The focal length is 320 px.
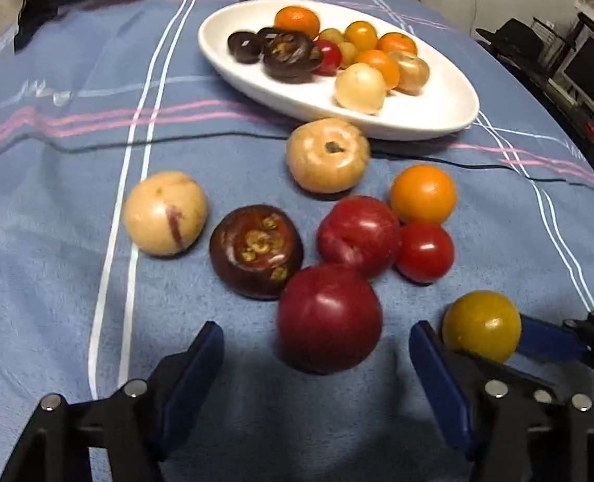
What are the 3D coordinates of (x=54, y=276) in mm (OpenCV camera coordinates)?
(-110, 16, 113)

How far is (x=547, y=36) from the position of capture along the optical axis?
2.721ft

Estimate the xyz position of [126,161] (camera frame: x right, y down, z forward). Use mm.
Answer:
(-104, -48, 170)

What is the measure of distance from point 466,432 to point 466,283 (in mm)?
119

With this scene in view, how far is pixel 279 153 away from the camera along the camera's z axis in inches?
7.54

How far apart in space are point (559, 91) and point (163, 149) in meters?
1.251

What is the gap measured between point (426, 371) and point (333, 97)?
207mm

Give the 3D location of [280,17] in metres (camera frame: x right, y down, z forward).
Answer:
(-0.018, -0.209, 0.246)

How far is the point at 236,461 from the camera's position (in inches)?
3.86

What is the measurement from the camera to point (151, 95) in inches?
8.05

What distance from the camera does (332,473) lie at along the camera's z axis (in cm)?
10.0

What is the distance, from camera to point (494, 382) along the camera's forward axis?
71mm

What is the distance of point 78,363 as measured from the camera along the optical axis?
0.101m

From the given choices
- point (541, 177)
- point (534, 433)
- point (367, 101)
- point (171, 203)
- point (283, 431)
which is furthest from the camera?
point (541, 177)

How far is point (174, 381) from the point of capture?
76 millimetres

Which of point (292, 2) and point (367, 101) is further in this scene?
point (292, 2)

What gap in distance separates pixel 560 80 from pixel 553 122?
121.8 centimetres

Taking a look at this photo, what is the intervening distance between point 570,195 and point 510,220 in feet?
0.425

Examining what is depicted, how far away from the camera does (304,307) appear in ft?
0.349

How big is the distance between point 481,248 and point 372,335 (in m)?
0.117

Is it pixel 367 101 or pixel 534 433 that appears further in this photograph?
pixel 367 101

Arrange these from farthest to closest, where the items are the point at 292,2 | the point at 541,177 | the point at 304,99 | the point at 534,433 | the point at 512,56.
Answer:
the point at 512,56
the point at 292,2
the point at 541,177
the point at 304,99
the point at 534,433

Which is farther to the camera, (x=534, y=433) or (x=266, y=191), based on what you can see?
(x=266, y=191)
